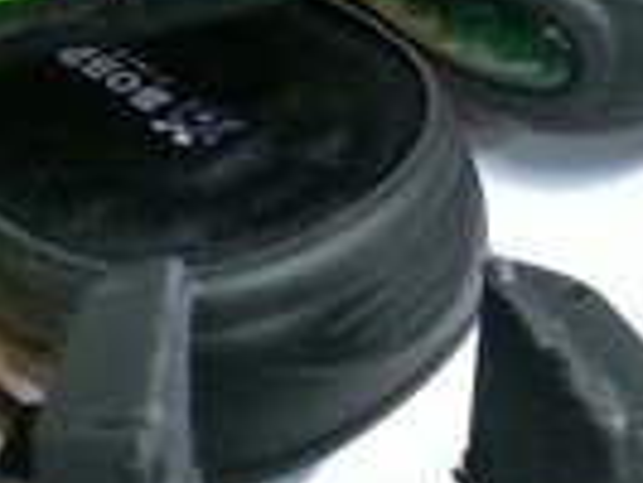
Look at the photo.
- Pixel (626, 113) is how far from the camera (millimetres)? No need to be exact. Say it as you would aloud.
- one hundred seventy-six millimetres
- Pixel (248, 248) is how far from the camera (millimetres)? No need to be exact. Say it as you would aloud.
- one hundred twenty-four millimetres
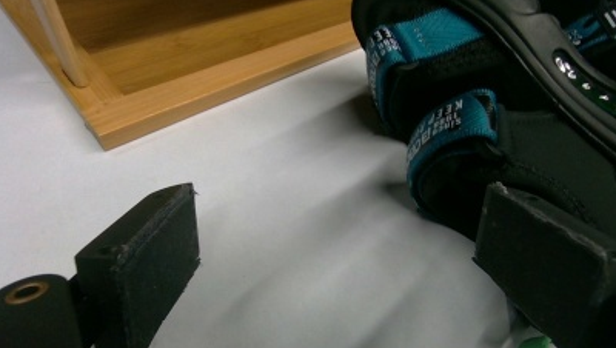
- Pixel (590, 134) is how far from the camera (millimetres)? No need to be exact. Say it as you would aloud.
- one hundred nineteen millimetres
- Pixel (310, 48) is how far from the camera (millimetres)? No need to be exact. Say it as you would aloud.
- two hundred seventeen millimetres
